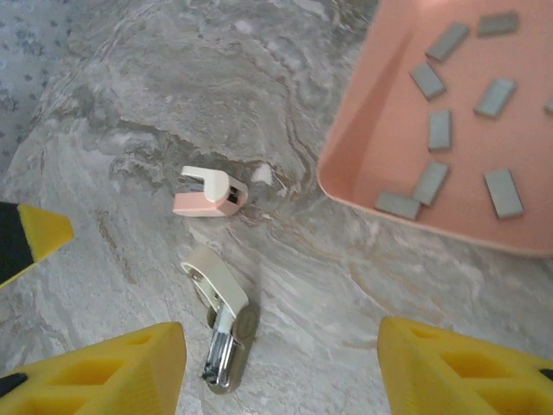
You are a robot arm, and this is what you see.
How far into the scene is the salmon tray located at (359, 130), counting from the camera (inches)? 8.8in
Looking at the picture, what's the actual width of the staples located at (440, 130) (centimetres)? 1.3cm
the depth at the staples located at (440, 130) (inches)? 8.2in
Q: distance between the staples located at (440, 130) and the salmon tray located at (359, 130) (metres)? 0.050m
